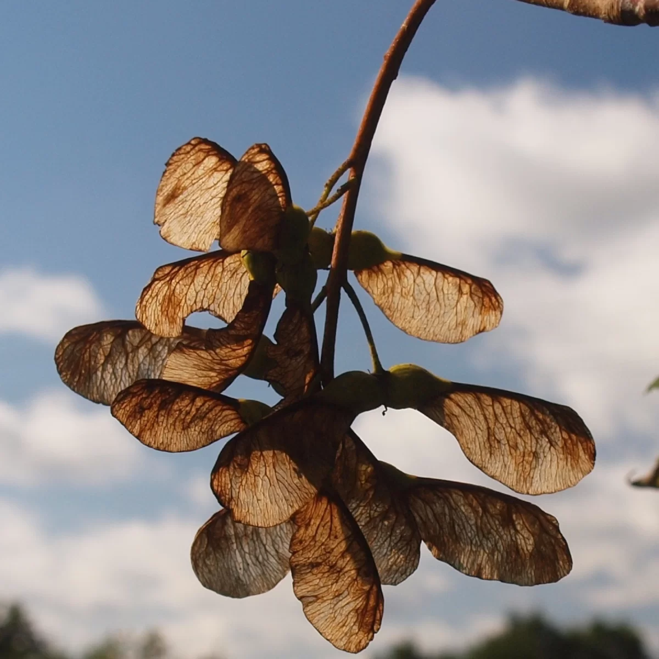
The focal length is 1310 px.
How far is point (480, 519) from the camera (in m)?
0.234
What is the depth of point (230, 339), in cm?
21.5
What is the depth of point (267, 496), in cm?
21.1
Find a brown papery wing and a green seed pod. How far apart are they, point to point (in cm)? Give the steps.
Brown papery wing: at (517, 437), depth ≈ 23.3 cm
Green seed pod: at (412, 386), depth ≈ 23.2 cm
Gap across the image ≈ 2.1 cm
Depth gap = 23.3 − 23.2 = 0.1 cm
Total distance = √(gap across the image² + depth gap²) = √(2.1² + 0.1²) = 2.1 cm
